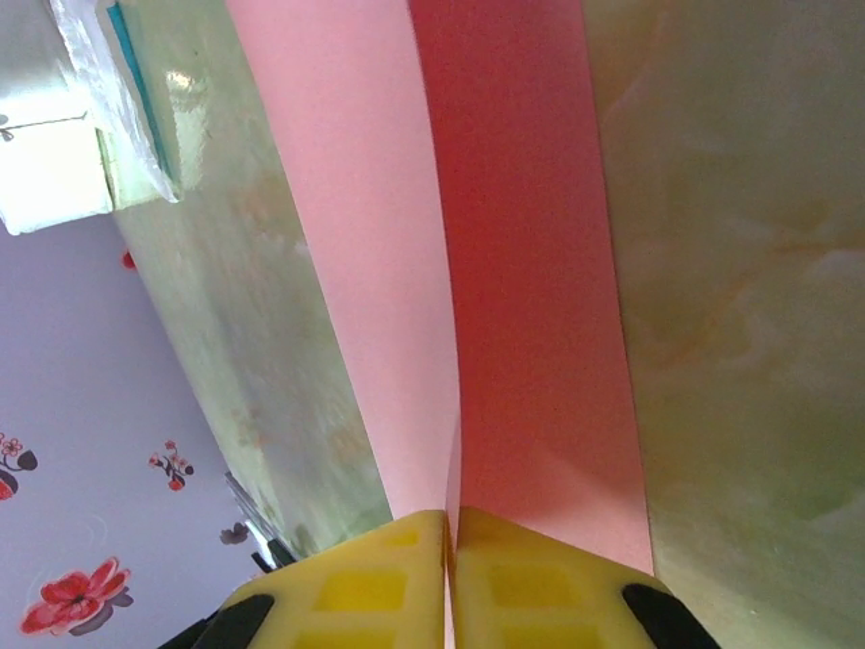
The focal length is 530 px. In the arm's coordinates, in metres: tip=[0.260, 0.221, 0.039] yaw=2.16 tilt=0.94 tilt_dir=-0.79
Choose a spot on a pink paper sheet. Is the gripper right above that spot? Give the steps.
Pink paper sheet: at (550, 453)
Spot straight below the gripper: (523, 479)
Offset right in the image ~ 0.003 m
Offset up in the image ~ 0.006 m
Image right, in the arm's axes = (cos(yaw), sin(yaw)) = (cos(2.16), sin(2.16)) = (-0.556, 0.831)
Image up, in the arm's axes = (-sin(yaw), cos(yaw)) = (-0.831, -0.556)
Move = offset right * image right + offset up * image up = 0.003 * (-0.556, 0.831) + 0.006 * (-0.831, -0.556) = (-0.007, -0.001) m
Target = tip + move = (0.260, 0.221) + (-0.007, -0.001) = (0.253, 0.220) m
Distance to move = sqrt((-0.007)**2 + (-0.001)**2) = 0.007 m
Lined up (within 0.02 m)? 0.007 < 0.02, so yes
